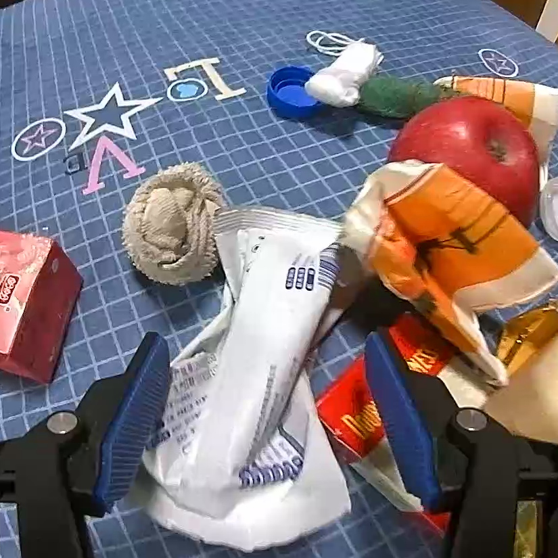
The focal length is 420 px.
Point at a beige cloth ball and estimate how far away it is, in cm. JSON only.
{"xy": [174, 227], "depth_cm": 14.8}
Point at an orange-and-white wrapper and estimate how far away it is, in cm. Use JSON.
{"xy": [454, 254], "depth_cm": 12.6}
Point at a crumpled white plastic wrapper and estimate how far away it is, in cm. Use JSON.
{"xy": [258, 369], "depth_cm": 11.1}
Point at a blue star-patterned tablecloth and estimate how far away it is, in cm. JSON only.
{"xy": [8, 85], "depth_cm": 26.6}
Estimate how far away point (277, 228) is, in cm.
14.1
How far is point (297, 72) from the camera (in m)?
0.25
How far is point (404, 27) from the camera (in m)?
0.32
